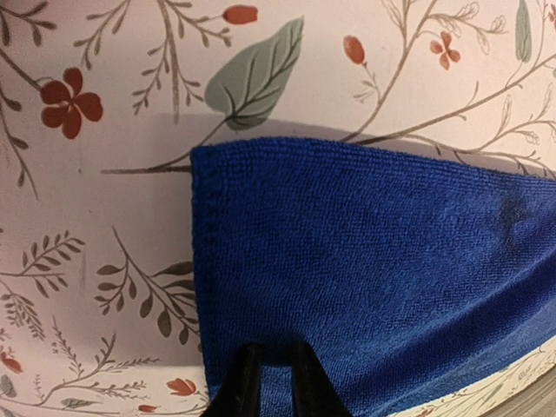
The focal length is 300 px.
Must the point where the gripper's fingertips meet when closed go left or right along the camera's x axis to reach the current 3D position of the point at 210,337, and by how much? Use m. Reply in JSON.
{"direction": "left", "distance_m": 0.021}

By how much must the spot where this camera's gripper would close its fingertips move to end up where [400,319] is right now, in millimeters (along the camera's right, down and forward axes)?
(47, -8, 6)

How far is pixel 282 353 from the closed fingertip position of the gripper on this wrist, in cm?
0.2

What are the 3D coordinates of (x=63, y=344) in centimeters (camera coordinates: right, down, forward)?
(-7.8, 5.2, 8.2)

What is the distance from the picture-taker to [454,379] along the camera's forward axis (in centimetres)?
13.1

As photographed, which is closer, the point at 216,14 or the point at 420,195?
the point at 216,14

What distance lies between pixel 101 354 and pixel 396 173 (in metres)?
0.12

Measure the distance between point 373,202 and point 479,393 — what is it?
0.684 feet

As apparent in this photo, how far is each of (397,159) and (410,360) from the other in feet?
0.30

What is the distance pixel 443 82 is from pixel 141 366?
14.1cm

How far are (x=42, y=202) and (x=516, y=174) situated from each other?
16.8 cm

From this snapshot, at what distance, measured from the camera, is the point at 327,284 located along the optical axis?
89 millimetres

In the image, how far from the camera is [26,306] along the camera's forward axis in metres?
0.07

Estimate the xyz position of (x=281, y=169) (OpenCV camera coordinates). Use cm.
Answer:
(0.1, -0.9, 7.5)

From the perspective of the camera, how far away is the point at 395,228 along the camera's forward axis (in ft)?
0.29

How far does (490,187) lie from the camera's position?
9.0cm

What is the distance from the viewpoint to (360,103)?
0.07m

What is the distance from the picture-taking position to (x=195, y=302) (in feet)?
0.28

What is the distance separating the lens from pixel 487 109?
8.2cm

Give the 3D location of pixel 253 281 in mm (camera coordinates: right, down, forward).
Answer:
(-6, 22, 84)

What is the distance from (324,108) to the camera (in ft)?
0.24

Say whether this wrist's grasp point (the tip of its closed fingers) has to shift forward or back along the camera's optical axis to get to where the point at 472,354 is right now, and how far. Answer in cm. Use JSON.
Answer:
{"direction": "forward", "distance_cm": 1.9}

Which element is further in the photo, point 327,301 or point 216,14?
point 327,301

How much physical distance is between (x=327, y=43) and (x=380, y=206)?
1.89 inches

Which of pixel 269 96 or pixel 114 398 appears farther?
pixel 114 398
